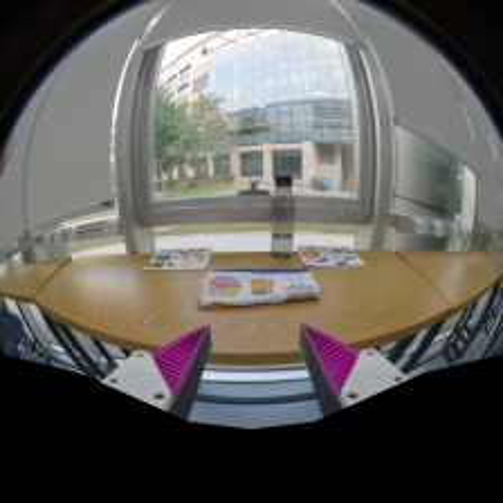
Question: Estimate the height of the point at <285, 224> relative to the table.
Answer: 108 millimetres

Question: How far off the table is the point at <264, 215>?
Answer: 109 millimetres

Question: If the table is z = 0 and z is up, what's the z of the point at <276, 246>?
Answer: 38 millimetres

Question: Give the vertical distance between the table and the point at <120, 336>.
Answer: 0 millimetres

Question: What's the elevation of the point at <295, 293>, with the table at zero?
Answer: 17 millimetres

